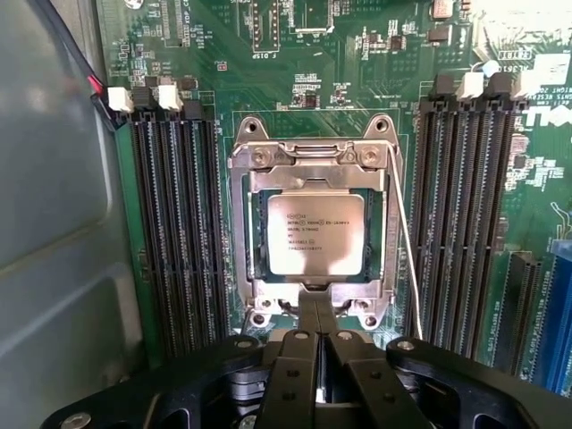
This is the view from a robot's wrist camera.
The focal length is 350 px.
Looking at this photo, is pixel 126,392 farther from the camera than the green motherboard seen at 340,80?
Answer: no
From the camera, how far is the cpu seen at 315,234? (Unit: inches)
Answer: 6
In the actual world, the cpu seen at 315,234 is how far from the green motherboard seen at 340,80? (Unit: inches)
Answer: 3
Estimate the camera's range to pixel 296,239. (Unit: inches)
Answer: 6
Depth to pixel 431,115, please. (Unit: inches)
Answer: 6
Let me know the depth of pixel 463,99. (Unit: inches)
Answer: 5
